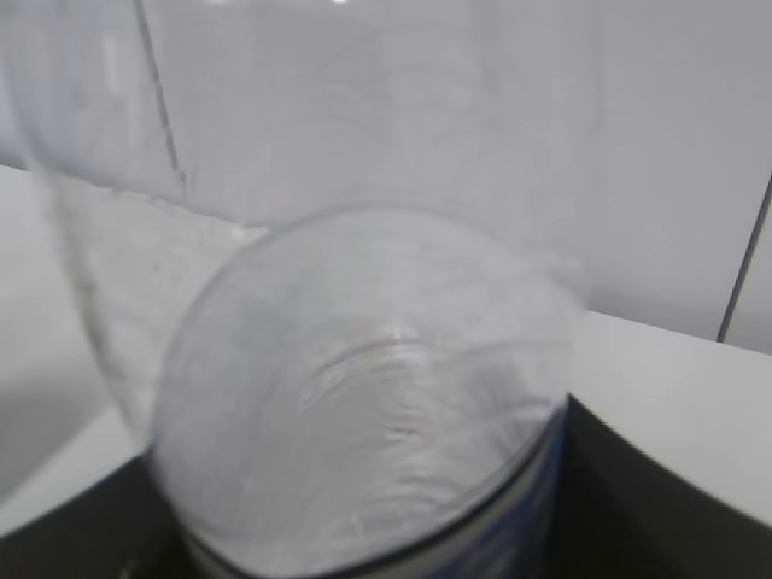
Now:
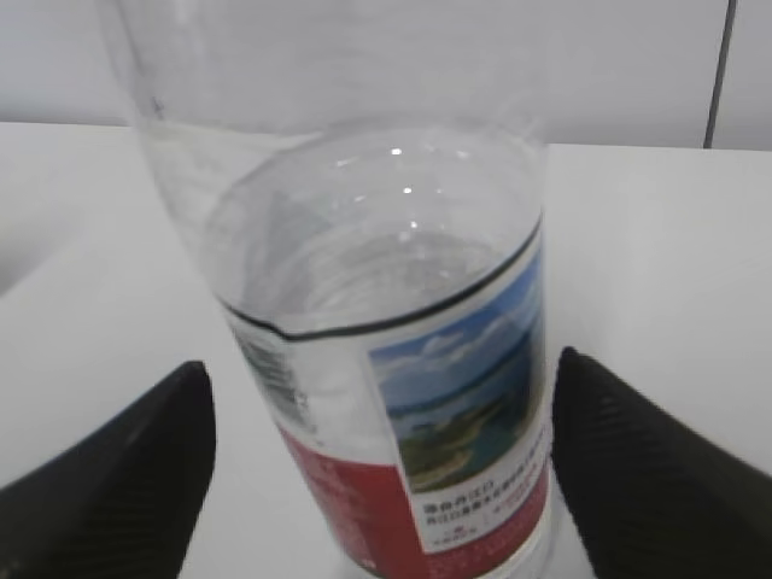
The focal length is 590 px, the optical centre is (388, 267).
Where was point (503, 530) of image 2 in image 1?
out of view
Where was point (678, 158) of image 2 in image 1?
[692, 350]
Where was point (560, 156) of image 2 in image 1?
[576, 324]
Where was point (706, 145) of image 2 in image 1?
[719, 338]
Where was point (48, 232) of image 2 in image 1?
[60, 316]
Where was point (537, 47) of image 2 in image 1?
[566, 219]
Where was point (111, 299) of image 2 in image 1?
[113, 411]
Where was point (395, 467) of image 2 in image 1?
out of view
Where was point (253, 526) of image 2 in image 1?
out of view
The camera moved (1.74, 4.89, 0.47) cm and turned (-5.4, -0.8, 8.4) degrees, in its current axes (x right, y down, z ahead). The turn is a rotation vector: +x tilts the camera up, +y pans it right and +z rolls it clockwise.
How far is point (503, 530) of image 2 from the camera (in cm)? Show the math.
Same point in image 1: out of view, so can't triangulate
Depth ≈ 13.9 cm
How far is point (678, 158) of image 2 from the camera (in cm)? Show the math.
Same point in image 1: (692, 350)
Lens distortion: small
Without the rotation = (692, 350) rotated by (5.4, 0.8, -8.4) degrees = (706, 249)
Shift in y = 249 - 158 = 91 px
Pixels from centre = 249 - 267 = -18 px
Depth = (focal length * move down - pixels from centre * move ahead) / shift = (590 * 4.89 - (-18) * 0.47) / 91 = (2885.1 - (-8.46)) / 91 = 2893.56 / 91 = 31.8 cm
